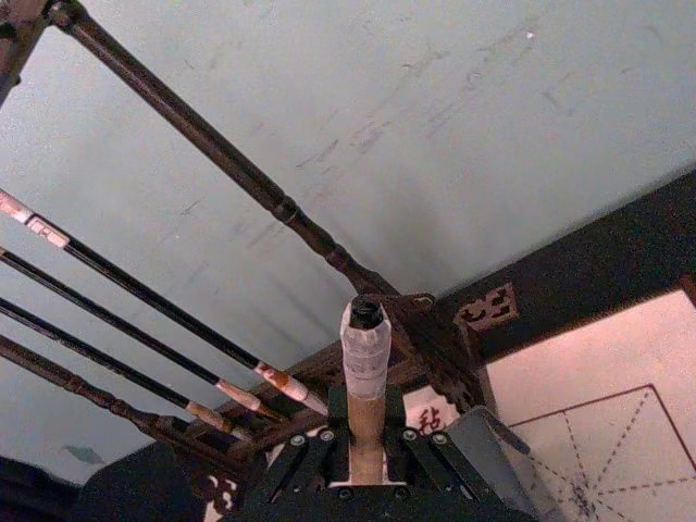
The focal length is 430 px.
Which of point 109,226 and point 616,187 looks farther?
point 109,226

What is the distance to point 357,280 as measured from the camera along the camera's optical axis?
248 mm

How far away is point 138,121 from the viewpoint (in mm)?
319

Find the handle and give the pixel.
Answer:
(365, 360)

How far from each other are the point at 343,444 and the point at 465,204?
248 mm

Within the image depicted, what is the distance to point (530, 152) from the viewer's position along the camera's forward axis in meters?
0.313

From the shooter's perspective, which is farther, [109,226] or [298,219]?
[109,226]

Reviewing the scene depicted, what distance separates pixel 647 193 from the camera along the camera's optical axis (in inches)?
12.85

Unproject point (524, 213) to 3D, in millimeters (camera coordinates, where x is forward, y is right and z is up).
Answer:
(348, 146, 39)

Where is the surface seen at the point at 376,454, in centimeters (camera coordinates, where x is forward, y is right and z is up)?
(15.7, 1.1, -7.1)

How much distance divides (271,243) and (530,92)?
23.9cm

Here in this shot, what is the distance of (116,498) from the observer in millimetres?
660

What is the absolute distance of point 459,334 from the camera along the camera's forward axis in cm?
33.1

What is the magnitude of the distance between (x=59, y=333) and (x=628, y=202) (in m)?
0.425

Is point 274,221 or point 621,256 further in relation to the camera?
point 274,221

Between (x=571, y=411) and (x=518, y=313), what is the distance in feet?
0.295

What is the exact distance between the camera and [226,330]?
0.482 metres

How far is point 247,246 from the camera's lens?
15.55 inches
